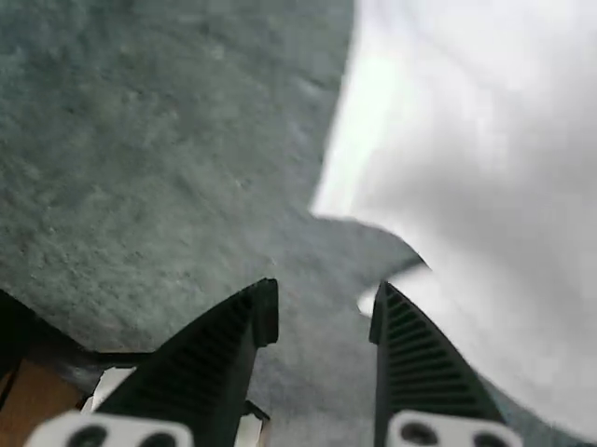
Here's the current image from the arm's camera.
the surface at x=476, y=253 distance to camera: 6.8 inches
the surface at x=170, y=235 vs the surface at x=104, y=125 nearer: The surface at x=104, y=125
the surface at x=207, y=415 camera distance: 3.2 inches
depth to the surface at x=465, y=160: 5.9 inches
